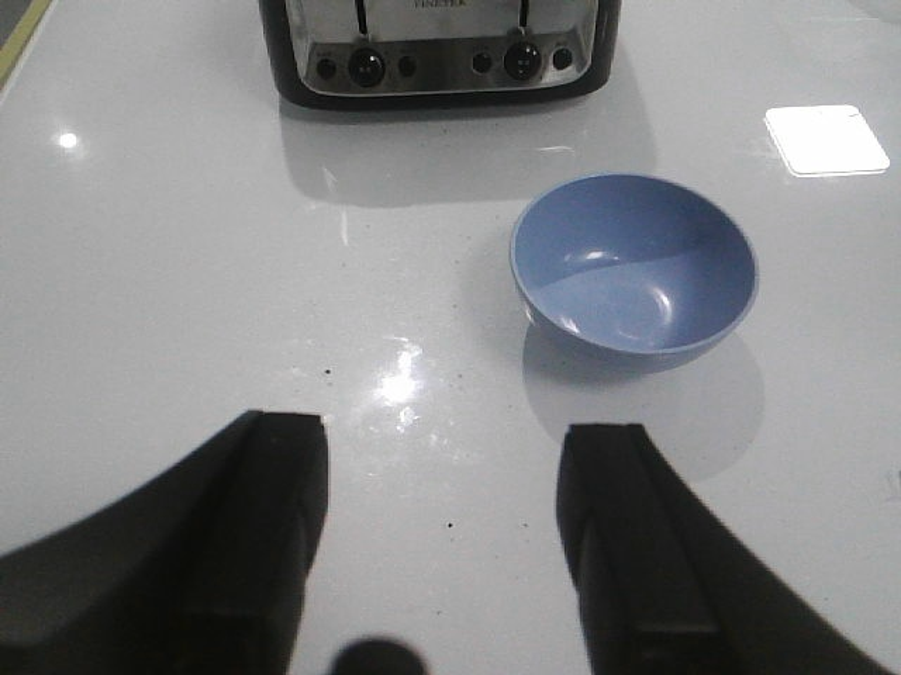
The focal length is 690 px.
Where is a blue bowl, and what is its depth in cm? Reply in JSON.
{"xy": [637, 274], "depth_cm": 44.1}
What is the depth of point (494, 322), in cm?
42.7
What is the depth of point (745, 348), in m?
0.41
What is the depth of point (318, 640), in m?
0.32
